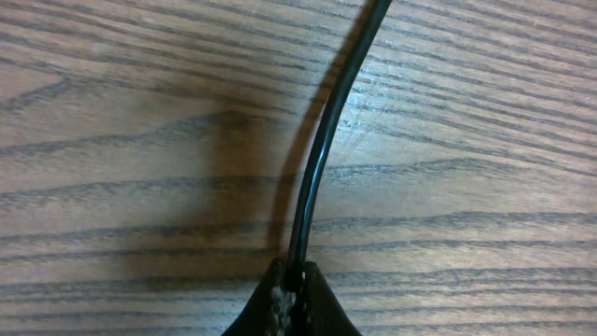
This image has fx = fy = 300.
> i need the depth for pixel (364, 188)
10.5 centimetres
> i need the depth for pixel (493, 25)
10.4 centimetres
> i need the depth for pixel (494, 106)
10.7 centimetres
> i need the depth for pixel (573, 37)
10.7 centimetres
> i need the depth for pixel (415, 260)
10.9 centimetres
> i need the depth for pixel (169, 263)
10.1 centimetres
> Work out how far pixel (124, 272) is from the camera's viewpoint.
10.0 centimetres
